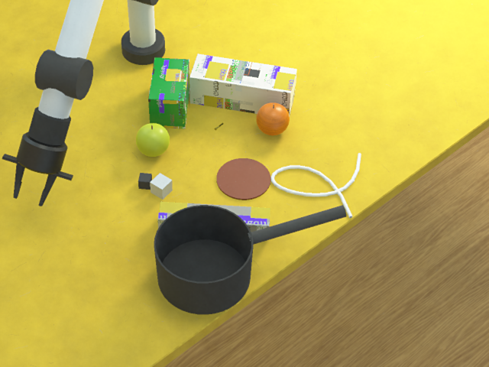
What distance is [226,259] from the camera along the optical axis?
6.386 feet

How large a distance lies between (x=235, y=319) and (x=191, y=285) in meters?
1.137

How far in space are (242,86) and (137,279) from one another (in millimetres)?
465

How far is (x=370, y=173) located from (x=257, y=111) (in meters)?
0.269

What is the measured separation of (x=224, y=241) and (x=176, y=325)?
194 mm

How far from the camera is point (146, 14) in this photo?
220.5 centimetres

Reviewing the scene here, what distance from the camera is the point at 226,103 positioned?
2191mm

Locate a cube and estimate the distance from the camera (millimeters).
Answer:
(161, 186), 2025 millimeters

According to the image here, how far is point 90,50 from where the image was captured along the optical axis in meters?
2.312

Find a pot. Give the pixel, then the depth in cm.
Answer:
(215,254), 195.3 cm

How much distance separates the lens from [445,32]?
237.4 cm

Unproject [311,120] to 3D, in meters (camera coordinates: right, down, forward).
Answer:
(0.135, -0.127, 2.188)

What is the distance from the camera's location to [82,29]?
1.848 metres

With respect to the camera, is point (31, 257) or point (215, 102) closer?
point (31, 257)

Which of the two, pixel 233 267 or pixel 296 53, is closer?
pixel 233 267

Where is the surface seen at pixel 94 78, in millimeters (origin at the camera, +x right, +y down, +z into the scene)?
(-312, -218, 2255)

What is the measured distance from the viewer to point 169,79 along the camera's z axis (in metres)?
2.144

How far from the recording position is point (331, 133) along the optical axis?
216.5cm
